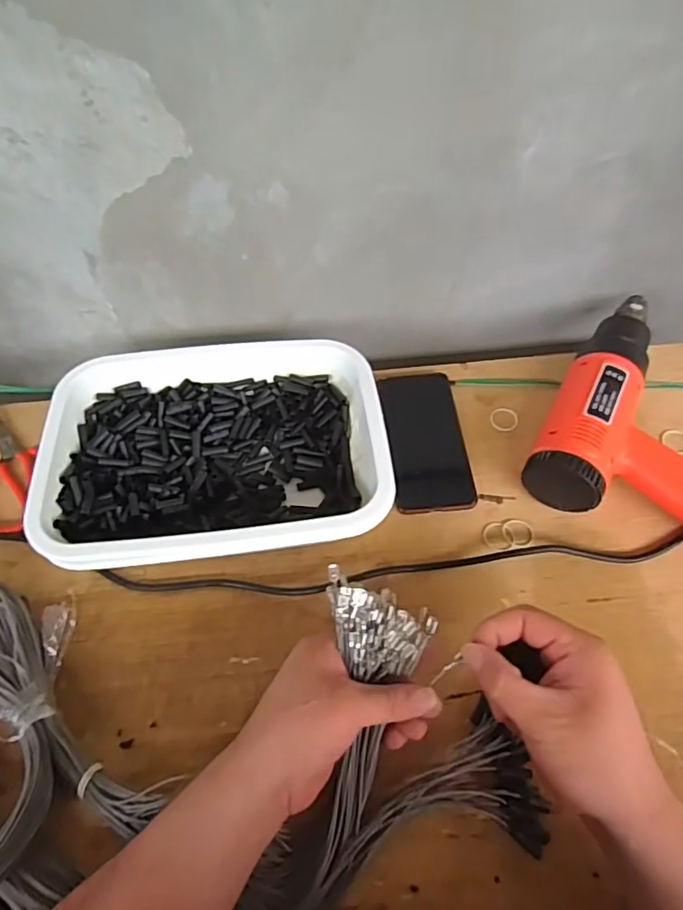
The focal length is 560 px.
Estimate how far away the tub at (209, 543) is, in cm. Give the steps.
Opposite edges: (27, 493), (390, 451)
Physical span ≈ 34.2 cm
Span in pixels = sqrt((390 - 27)^2 + (493 - 451)^2) = 365 px
Depth = focal length * physical span / span in pixels = 560 * 34.2 / 365 = 52.5 cm
